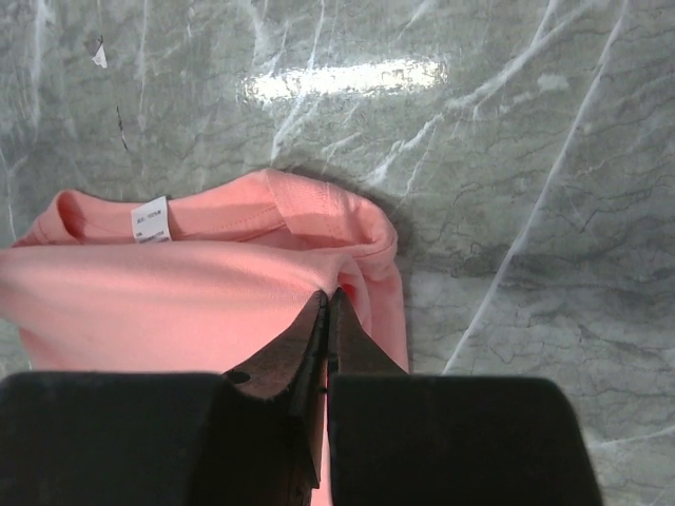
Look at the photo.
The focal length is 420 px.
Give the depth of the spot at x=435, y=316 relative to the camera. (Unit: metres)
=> 0.177 metres.
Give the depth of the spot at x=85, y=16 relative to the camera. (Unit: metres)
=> 0.196 metres.
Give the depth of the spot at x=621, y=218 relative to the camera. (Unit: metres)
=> 0.138 metres.
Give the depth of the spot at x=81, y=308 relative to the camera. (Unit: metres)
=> 0.211 metres.
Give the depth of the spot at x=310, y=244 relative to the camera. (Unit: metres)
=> 0.175 metres.
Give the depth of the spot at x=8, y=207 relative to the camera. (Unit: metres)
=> 0.273 metres.
